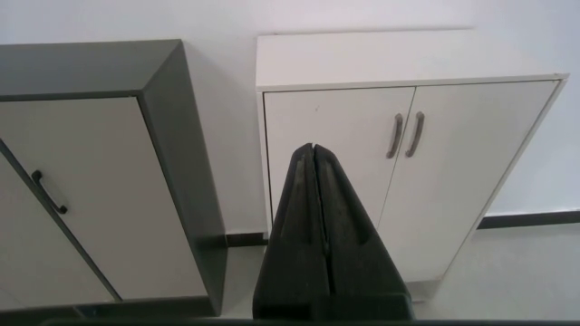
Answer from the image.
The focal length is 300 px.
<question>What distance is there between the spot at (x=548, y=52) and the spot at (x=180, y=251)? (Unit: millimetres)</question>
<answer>roughly 997 millimetres</answer>
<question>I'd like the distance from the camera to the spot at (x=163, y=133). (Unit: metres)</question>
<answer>The spot at (x=163, y=133) sits about 0.517 metres away.</answer>
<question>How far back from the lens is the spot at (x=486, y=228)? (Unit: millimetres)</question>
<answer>1141 millimetres or so.</answer>
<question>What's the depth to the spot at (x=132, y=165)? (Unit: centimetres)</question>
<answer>Close to 52.4 centimetres.</answer>
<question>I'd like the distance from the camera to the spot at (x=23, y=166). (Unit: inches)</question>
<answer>Somewhere near 20.5 inches.</answer>
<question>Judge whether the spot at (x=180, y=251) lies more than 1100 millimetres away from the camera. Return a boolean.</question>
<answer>False</answer>
